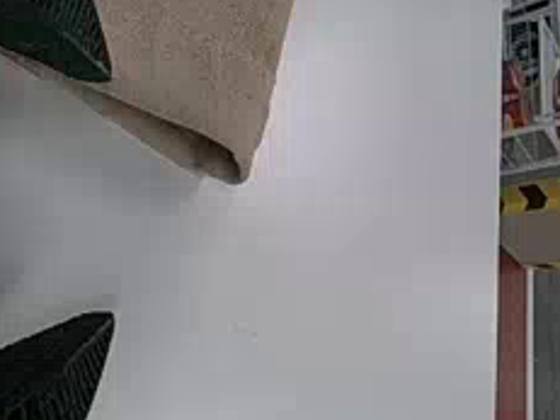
distance camera to point (282, 294): 0.298 meters
distance camera to point (275, 54): 0.297 meters
distance camera to point (413, 37): 0.471 meters
distance camera to point (364, 13): 0.413 meters
